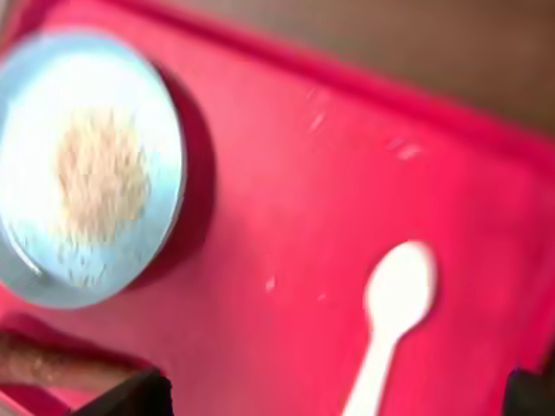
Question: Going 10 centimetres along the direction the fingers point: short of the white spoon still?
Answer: Yep.

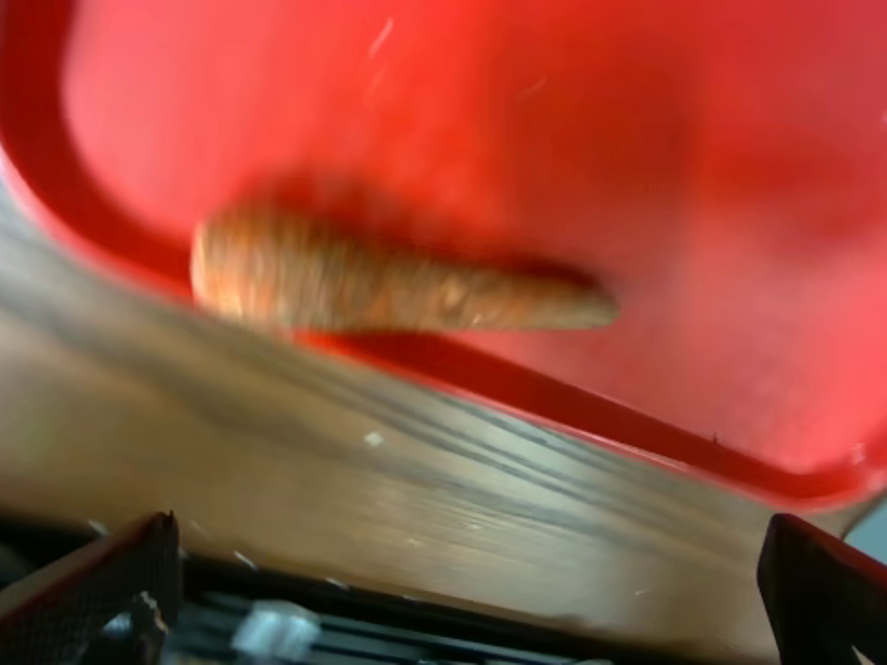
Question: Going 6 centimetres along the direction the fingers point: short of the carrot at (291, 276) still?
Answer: Yep.

